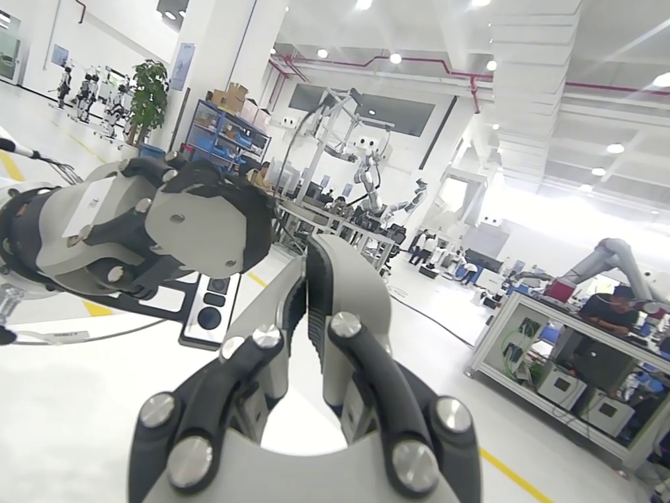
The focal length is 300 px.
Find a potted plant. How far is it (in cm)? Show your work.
Pixel: (149, 105)
Edges: (145, 138), (152, 61)
Size in pixels = √((152 - 145)² + (138 - 61)²) = 77 px
Actual size ≈ 122.9 cm
Distance = focal length × actual size / size in pixels = 300 × 122.9 / 77 = 478.8 cm
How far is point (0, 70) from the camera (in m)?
5.770
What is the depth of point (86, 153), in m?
4.370
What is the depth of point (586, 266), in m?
2.804
